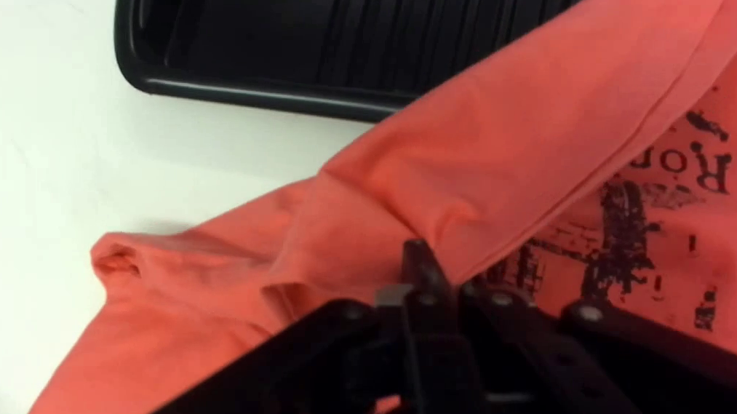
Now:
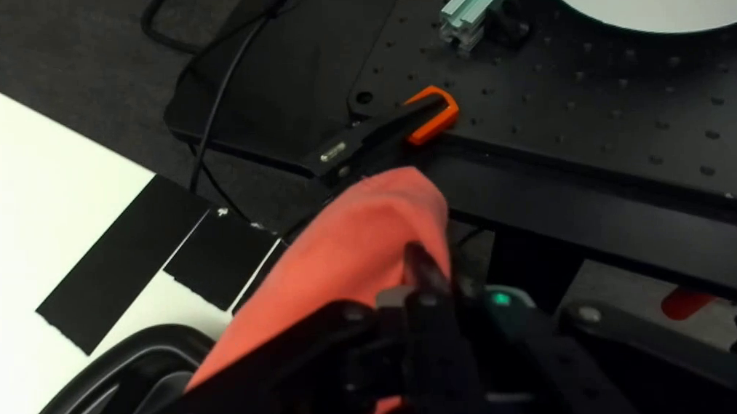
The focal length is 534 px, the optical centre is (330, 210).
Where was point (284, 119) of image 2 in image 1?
out of view
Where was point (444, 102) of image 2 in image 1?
out of view
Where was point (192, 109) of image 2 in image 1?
out of view
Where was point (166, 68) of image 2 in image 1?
out of view
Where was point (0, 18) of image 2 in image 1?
out of view
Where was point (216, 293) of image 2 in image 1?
out of view
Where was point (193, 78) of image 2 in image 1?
out of view
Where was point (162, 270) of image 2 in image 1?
out of view
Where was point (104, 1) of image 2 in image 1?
out of view
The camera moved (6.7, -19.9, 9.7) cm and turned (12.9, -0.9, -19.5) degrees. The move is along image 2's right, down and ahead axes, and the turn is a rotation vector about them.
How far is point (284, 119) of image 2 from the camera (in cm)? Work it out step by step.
Match in image 1: out of view, so can't triangulate
Depth by eye ≈ 37.4 cm
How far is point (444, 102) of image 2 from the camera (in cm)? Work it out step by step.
Match in image 1: out of view, so can't triangulate
Depth by eye ≈ 33.4 cm
